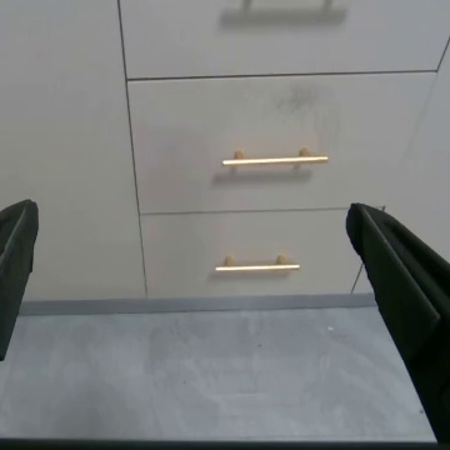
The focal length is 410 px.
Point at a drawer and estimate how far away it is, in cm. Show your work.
Location: (190, 38)
Edges: (124, 39), (448, 39)
Apparent span = 448 - 124 = 324 px
Physical span ≈ 41.3 cm
Depth = focal length × physical span / apparent span = 410 × 41.3 / 324 = 52.3 cm
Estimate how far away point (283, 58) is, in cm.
52.7
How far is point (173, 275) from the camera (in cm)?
81.0
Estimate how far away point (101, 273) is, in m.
0.801
